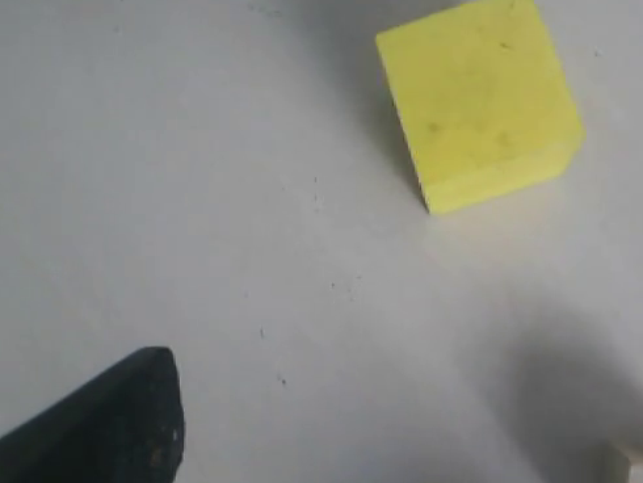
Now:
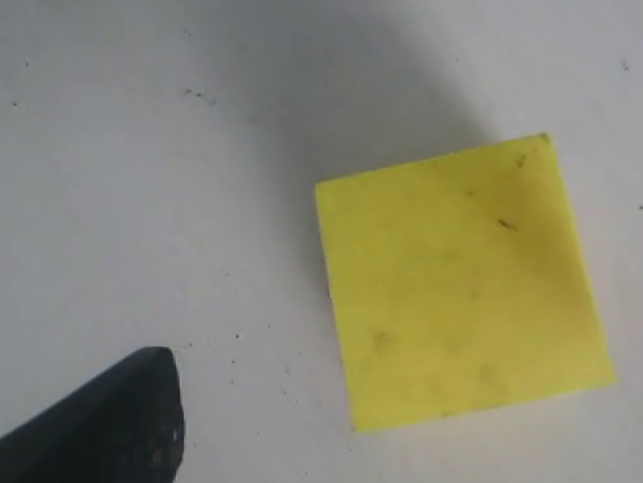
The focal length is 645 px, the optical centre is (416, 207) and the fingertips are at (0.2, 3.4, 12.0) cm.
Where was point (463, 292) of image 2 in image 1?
[482, 92]
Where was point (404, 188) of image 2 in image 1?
[436, 30]
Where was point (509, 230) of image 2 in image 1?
[508, 49]
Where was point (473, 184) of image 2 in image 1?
[480, 23]
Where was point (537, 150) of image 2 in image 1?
out of view
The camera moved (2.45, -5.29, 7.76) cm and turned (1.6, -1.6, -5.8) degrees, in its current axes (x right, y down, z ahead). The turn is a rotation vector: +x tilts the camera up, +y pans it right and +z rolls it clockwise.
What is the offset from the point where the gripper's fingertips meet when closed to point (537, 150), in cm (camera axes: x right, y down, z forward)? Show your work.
In image 1: out of view, so can't triangulate
Depth by eye ≈ 14.9 cm
Right of the camera = (x - centre x) * depth / focal length = (537 - 416) * 14.9 / 645 = 2.8 cm
Down from the camera = (y - centre y) * depth / focal length = (150 - 207) * 14.9 / 645 = -1.3 cm
Offset = (right, down, depth) - fingertips = (2.8, -1.3, 14.9) - (0.2, 3.4, 12.0) = (2.6, -4.7, 2.9) cm
Would closing now pinch that exact spot? no
